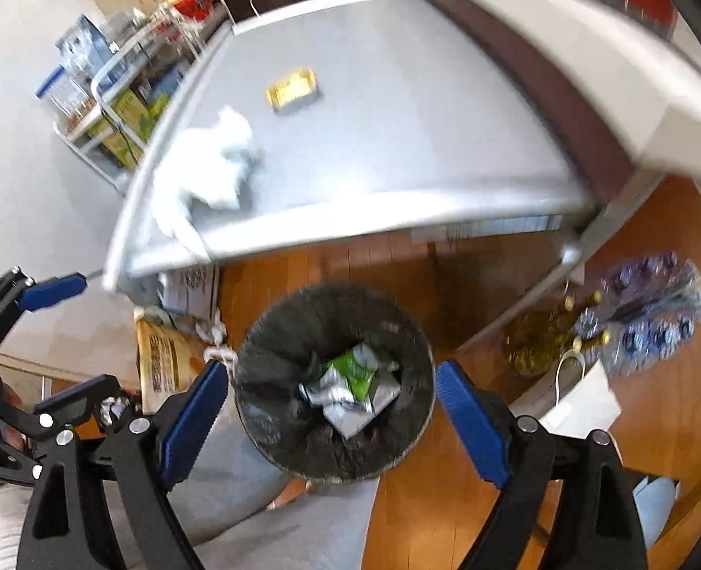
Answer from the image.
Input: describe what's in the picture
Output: A gripper with blue pads is over a black-lined bin with wrappers in it, next to a grey table holding a crumpled white item and a small gold one, with plastic bottles on the wooden floor to the right.
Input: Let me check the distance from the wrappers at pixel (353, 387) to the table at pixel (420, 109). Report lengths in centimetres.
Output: Around 41.0 cm.
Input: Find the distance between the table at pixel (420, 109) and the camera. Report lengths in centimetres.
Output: Around 20.6 cm.
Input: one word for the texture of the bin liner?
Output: wrinkled
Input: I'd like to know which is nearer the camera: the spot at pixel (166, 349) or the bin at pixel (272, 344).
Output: The bin.
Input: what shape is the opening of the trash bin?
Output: roughly round
